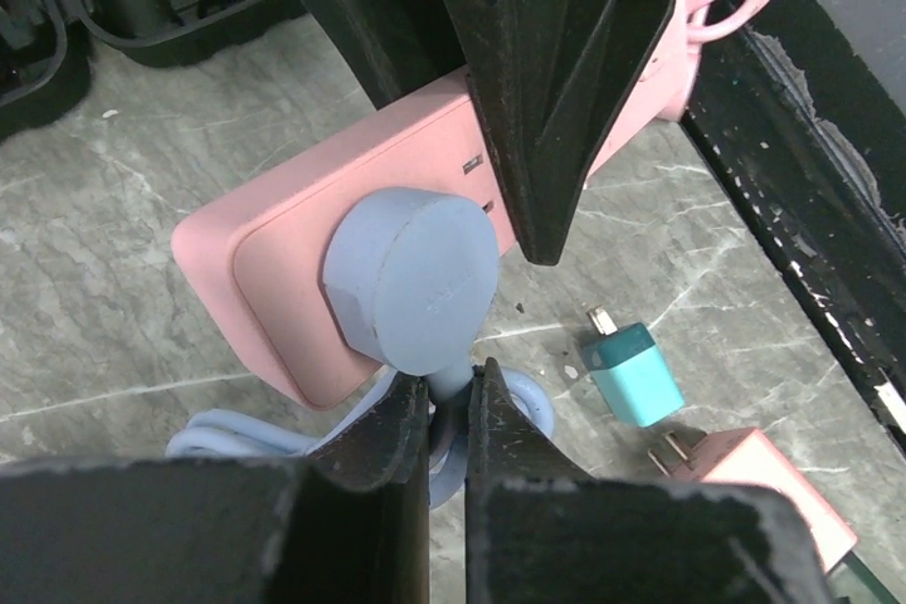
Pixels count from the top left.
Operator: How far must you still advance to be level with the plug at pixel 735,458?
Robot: Roughly 0.6 inches
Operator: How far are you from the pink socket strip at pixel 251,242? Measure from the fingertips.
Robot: Roughly 2.8 inches
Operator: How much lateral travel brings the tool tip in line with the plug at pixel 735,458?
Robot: Right 4.5 inches
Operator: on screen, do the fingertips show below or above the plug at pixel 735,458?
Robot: Above
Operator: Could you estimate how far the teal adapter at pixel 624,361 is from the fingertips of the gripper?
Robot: Roughly 5.0 inches
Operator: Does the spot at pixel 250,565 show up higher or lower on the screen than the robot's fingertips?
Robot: Lower
